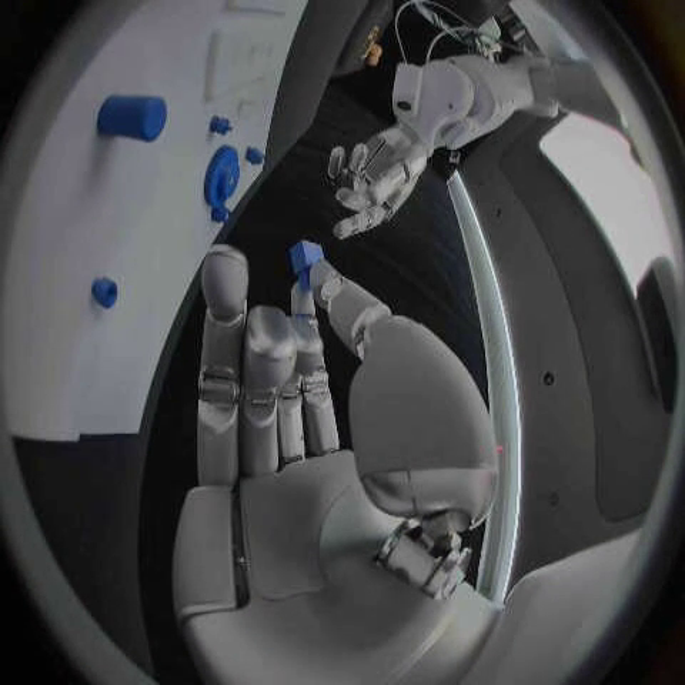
Looking at the spot at (x=504, y=407) and the spot at (x=474, y=314), the one further back is the spot at (x=474, y=314).
The scene depth at the spot at (x=190, y=209) is 151 mm.
Along the camera's viewing axis, the spot at (x=503, y=249) is 1309 mm out.
Between the spot at (x=296, y=223) and the spot at (x=179, y=233), the object deeper in the scene is the spot at (x=296, y=223).
The depth of the spot at (x=490, y=326) is 1345 mm.
